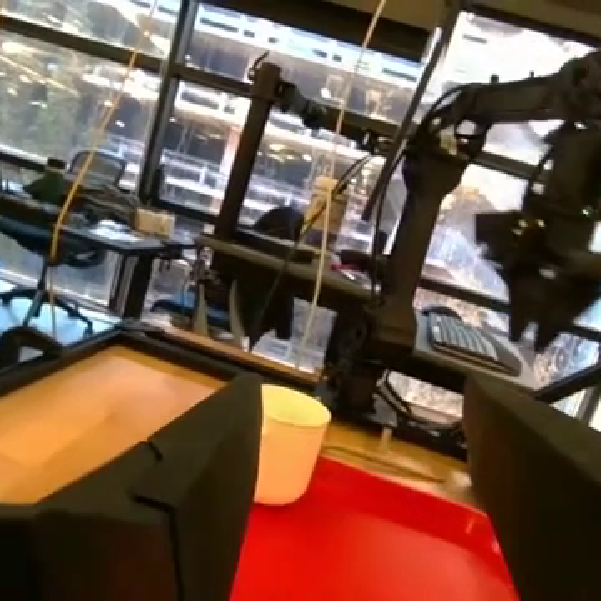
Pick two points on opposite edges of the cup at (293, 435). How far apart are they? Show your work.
Physical size ≈ 10.8 cm
Edge pixels: (288, 502), (297, 391)
Size in pixels = √((297 - 288)² + (502 - 391)²) = 111 px
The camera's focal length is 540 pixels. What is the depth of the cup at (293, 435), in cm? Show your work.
Depth = focal length × physical size / size in pixels = 540 × 10.8 / 111 = 52.5 cm
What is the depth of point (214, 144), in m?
3.469
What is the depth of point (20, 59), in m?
3.392
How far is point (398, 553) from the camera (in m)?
0.501
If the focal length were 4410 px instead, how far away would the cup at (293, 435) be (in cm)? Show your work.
Depth = focal length × physical size / size in pixels = 4410 × 10.8 / 111 = 429.1 cm
